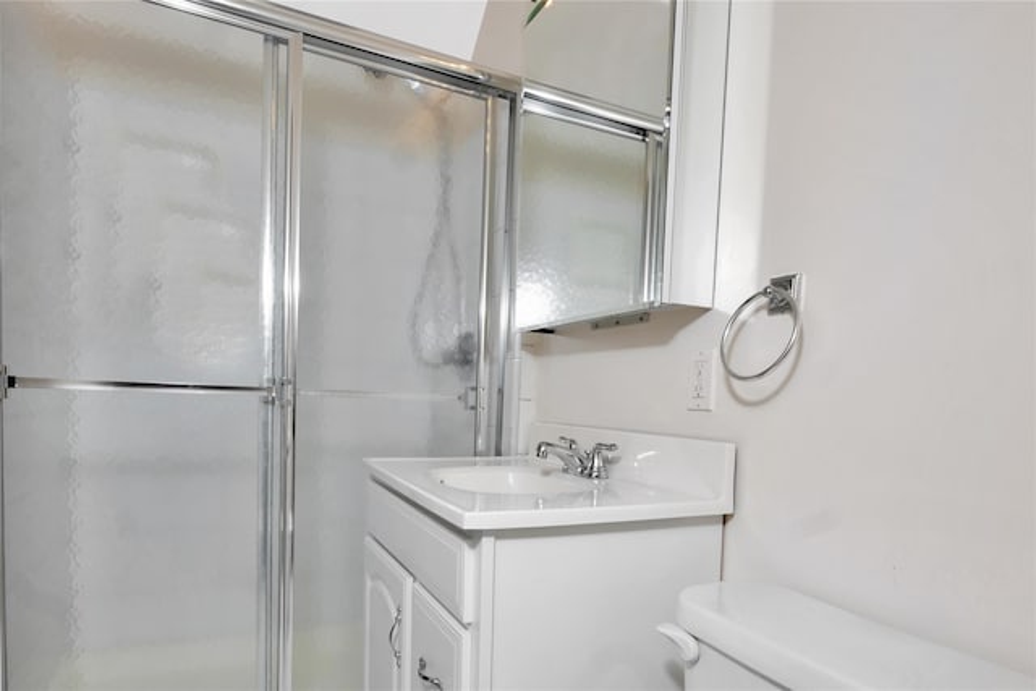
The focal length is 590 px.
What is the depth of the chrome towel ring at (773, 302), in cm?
99.0
